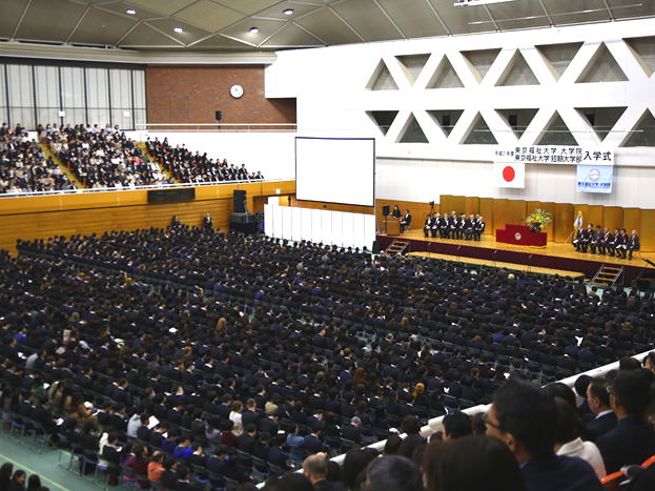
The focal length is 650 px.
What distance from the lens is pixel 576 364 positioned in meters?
12.3

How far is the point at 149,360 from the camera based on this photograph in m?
12.5

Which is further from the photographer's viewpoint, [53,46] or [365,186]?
[53,46]

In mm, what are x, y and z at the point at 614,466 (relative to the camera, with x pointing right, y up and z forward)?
(1932, -1486, 4391)

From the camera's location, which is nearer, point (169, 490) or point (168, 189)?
point (169, 490)

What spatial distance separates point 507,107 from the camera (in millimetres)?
29389

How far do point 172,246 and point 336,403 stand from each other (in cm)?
1689

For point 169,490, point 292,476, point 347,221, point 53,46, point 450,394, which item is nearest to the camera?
point 292,476

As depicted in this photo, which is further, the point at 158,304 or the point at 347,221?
the point at 347,221

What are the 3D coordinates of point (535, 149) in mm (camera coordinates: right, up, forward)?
(9103, 4184, 28541)

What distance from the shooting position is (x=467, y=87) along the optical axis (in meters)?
30.6

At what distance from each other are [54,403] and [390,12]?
26.6 meters

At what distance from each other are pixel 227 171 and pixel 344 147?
7893mm

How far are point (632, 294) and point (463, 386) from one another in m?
8.71

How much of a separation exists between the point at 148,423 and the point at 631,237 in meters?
20.8

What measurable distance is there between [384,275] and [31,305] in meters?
10.0

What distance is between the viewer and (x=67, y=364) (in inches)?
488

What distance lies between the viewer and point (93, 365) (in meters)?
12.2

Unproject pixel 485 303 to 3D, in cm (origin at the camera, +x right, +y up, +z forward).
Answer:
(411, -151, 1701)

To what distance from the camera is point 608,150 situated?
86.6ft

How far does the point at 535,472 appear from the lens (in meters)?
2.99

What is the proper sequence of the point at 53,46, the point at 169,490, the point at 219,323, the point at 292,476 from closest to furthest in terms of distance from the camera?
the point at 292,476, the point at 169,490, the point at 219,323, the point at 53,46

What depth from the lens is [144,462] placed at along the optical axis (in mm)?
8776
